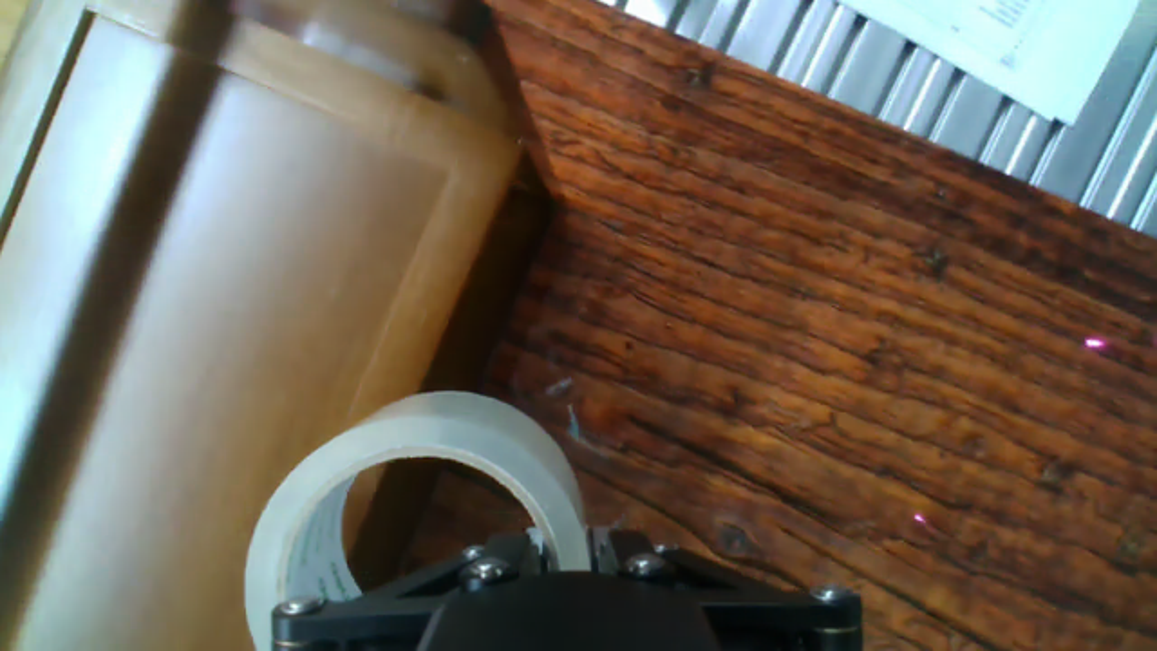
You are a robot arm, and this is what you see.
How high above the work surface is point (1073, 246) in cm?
0.0

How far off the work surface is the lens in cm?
59.5

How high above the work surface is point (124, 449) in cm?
26.6

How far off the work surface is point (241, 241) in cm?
26.8

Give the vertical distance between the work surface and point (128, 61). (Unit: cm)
27.1

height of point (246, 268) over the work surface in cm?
26.8

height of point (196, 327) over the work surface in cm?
26.7

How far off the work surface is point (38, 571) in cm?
26.4

